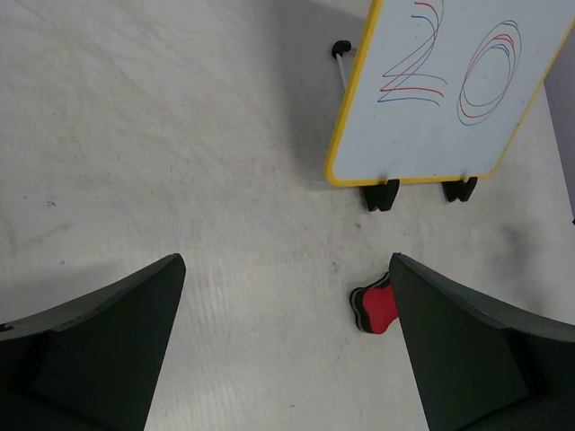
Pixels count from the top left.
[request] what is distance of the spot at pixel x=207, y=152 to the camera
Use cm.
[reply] 25.1 centimetres.
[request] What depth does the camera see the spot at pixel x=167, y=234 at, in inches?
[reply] That's 8.9 inches.
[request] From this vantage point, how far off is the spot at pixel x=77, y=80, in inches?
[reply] Roughly 8.2 inches from the viewpoint.
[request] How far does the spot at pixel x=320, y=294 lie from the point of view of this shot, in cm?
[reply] I'd say 28.8 centimetres.
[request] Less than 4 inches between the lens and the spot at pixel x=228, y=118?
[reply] No.
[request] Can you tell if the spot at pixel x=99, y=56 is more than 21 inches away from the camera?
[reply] No.
